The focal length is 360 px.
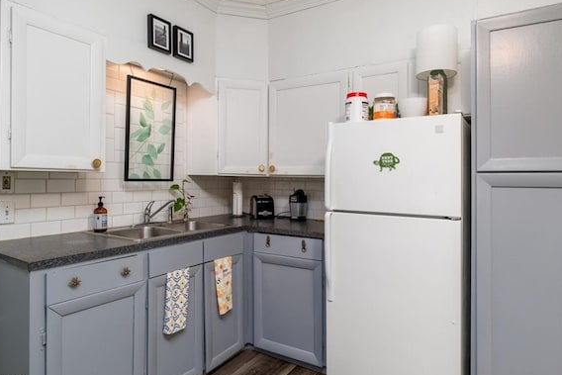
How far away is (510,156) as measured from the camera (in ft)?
5.43

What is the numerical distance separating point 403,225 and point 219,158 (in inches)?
60.2

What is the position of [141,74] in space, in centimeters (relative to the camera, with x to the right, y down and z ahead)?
(-97, -79, 251)

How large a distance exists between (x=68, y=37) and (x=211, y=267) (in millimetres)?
1457

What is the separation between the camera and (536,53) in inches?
62.6

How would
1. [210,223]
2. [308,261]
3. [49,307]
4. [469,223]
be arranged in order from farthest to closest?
[210,223], [308,261], [469,223], [49,307]

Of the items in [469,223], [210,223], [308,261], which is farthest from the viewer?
[210,223]

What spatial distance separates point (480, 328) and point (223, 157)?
78.1 inches

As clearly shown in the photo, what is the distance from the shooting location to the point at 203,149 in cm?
282

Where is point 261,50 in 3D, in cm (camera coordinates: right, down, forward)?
(-15, -111, 288)

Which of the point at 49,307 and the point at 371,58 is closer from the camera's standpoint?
the point at 49,307

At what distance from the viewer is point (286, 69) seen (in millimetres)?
2791

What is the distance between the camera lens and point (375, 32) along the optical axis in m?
2.42

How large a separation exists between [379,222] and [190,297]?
1.16 metres

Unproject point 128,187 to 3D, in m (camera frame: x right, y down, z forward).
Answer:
(-1.04, 0.00, 2.45)

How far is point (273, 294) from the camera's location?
2.43 meters

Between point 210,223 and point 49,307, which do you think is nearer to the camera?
point 49,307

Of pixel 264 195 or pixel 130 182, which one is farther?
pixel 264 195

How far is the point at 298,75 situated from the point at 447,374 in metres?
2.14

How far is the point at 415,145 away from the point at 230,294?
146 cm

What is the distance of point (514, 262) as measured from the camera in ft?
5.44

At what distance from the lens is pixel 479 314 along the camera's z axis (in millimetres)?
1717

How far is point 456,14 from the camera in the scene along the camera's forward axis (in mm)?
2145
